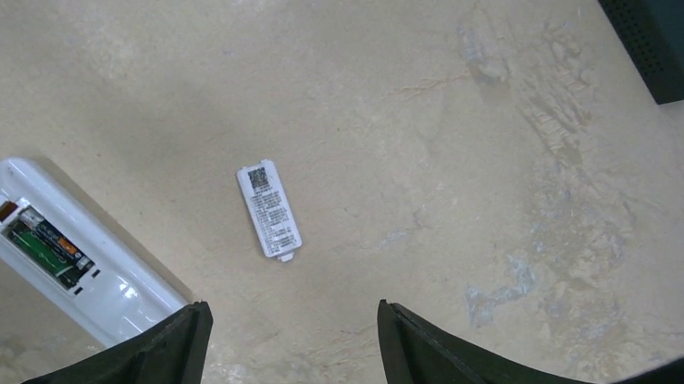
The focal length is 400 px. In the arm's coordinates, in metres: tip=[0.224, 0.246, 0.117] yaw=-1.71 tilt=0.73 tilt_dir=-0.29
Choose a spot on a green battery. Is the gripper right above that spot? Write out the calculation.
Green battery: at (50, 261)
Spot straight below the gripper: (273, 256)
Offset right in the image: about -0.120 m
Offset up in the image: about 0.001 m
Image right, in the arm's axes = (cos(yaw), sin(yaw)) = (cos(-1.71), sin(-1.71)) = (-0.139, -0.990)
Image up, in the arm's axes = (-sin(yaw), cos(yaw)) = (0.990, -0.139)
Move = offset right * image right + offset up * image up = -0.120 * (-0.139, -0.990) + 0.001 * (0.990, -0.139) = (0.018, 0.119) m
New position = tip + move = (0.224, 0.246) + (0.018, 0.119) = (0.242, 0.365) m
Length of the move = sqrt(0.018^2 + 0.119^2) = 0.120 m
Lined up (within 0.02 m)? 0.120 >= 0.02, so no
